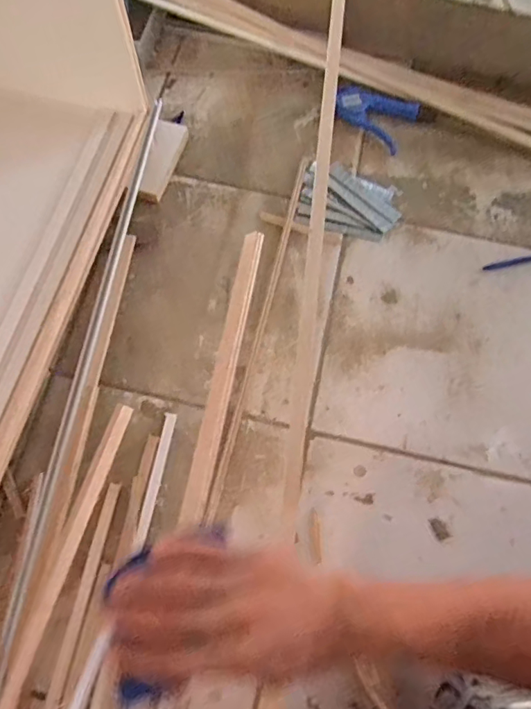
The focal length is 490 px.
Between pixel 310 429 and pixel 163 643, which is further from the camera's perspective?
pixel 310 429

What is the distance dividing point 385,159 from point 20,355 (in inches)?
20.94

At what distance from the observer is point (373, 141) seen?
2.227ft

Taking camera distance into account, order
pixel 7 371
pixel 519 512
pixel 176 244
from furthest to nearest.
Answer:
pixel 176 244 > pixel 519 512 > pixel 7 371

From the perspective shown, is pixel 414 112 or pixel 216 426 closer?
pixel 216 426

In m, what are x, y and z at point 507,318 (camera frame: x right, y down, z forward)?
(0.303, -0.045, 0.610)

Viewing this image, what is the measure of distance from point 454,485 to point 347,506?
0.12 meters

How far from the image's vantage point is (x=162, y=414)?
55.2 cm

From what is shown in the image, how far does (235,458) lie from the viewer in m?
0.54

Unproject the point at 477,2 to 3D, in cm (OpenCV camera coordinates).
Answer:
(28.7, -47.6, 64.4)

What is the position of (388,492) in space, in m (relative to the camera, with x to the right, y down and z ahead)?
(0.134, 0.150, 0.539)

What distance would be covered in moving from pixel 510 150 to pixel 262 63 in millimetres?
386

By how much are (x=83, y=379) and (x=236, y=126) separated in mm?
422

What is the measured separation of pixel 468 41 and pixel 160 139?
46.5 cm

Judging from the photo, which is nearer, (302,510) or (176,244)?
(302,510)

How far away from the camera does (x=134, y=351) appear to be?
57.5 cm

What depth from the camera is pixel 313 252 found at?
54.6 centimetres

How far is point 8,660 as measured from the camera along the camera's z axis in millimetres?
422

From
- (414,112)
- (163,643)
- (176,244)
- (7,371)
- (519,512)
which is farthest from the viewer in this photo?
(414,112)

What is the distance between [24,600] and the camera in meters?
0.44

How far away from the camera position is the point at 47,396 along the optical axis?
1.823 ft

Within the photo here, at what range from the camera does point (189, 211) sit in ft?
2.08

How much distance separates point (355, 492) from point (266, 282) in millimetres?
266
